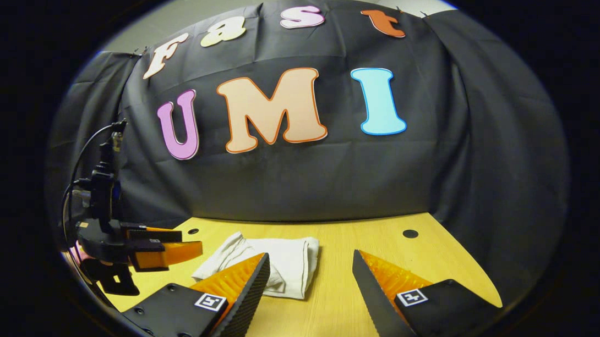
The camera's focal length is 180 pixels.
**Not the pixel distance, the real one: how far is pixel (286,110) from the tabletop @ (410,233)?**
0.621 metres

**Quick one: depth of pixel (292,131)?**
0.587 metres

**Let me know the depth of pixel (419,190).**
0.543 metres

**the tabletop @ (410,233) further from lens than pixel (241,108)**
no

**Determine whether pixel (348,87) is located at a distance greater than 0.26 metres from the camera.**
yes

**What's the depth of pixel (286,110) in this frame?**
0.568 metres

